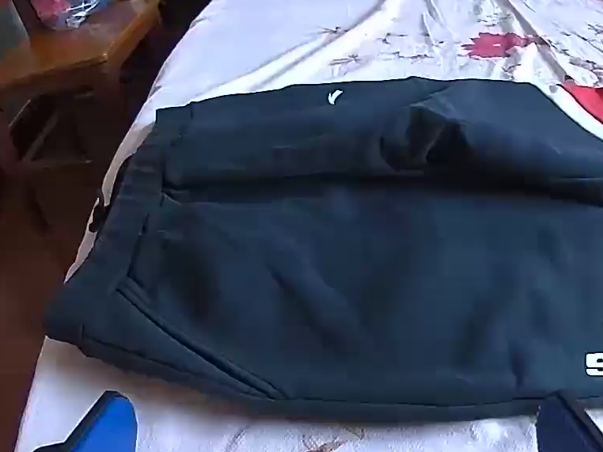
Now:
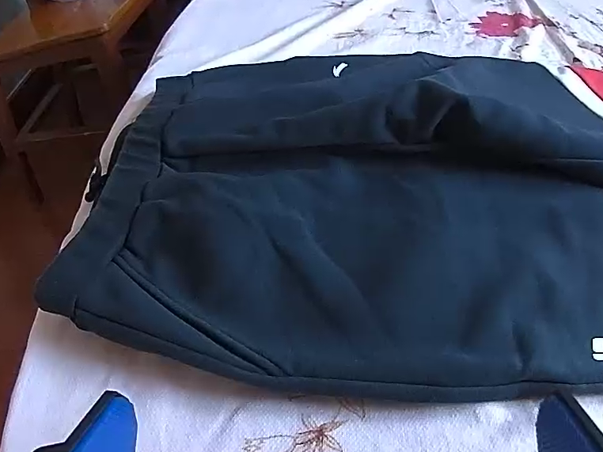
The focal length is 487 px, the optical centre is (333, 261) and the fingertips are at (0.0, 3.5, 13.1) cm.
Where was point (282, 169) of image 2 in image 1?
[281, 197]
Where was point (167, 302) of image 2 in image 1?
[170, 329]
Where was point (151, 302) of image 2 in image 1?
[155, 330]
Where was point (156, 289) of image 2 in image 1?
[159, 317]
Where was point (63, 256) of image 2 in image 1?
[69, 285]
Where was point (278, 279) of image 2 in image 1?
[278, 305]
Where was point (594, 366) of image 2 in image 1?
[588, 381]
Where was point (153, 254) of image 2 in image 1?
[155, 283]
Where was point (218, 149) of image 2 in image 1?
[217, 179]
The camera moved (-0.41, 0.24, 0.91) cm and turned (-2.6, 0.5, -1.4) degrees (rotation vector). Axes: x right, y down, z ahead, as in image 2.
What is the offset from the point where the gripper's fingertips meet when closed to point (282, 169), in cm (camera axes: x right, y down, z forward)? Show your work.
Match in image 1: (281, 197)
Lens distortion: small
Without the rotation = (281, 197) rotated by (2.6, -0.5, 1.4) degrees = (278, 173)
Disparity in x = 278 - 282 = -4 px, too small to triangulate
Depth ≈ 34.8 cm
Right of the camera = (x - centre x) · depth / focal length = (282 - 333) · 34.8 / 487 = -3.6 cm
Down from the camera = (y - centre y) · depth / focal length = (169 - 261) · 34.8 / 487 = -6.6 cm
From the fingertips = (right, down, depth) - fingertips = (-3.6, -6.6, 34.8) - (0.0, 3.5, 13.1) = (-3.6, -10.1, 21.7) cm
If I closed now, would that point be between the fingertips? no
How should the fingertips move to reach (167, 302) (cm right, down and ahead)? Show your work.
Match in image 1: (170, 329)
Lens distortion: small
Without the rotation = (170, 329) rotated by (2.6, -0.5, 1.4) degrees = (165, 303)
Disparity in x = 165 - 167 = -2 px, too small to triangulate
Depth ≈ 26.6 cm
Right of the camera ≈ -9.5 cm
Down from the camera ≈ 2.3 cm
From the fingertips = (right, down, depth) - fingertips = (-9.5, 2.3, 26.6) - (0.0, 3.5, 13.1) = (-9.5, -1.2, 13.5) cm
If I closed now, would that point be between the fingertips? no
